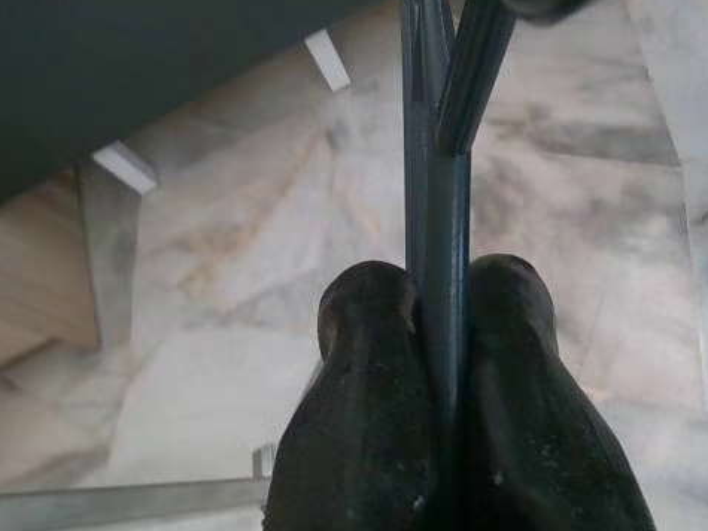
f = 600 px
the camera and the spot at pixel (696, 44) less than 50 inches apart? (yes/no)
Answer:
Yes
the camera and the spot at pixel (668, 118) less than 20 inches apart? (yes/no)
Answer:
No
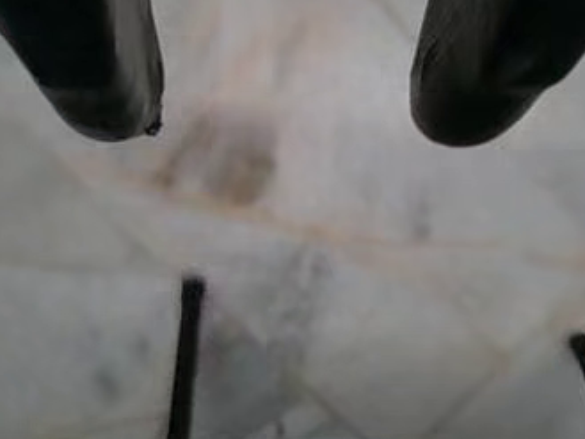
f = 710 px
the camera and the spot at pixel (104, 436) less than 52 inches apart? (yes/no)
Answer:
Yes
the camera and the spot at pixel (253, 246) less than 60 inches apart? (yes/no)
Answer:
Yes
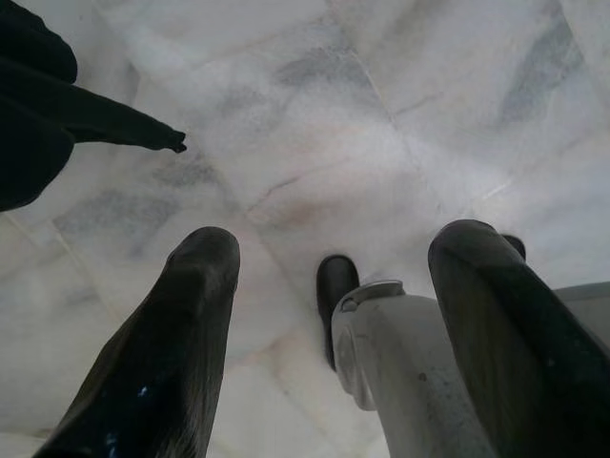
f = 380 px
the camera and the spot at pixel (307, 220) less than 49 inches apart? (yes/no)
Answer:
Yes
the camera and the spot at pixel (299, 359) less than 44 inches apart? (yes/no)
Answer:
Yes
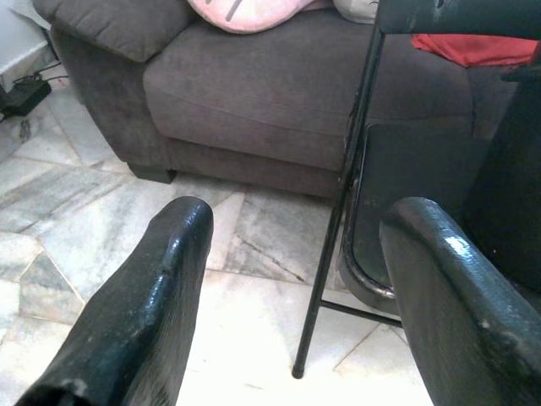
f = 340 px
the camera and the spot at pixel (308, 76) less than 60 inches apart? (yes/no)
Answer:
Yes
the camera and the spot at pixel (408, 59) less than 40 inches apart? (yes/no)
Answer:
Yes
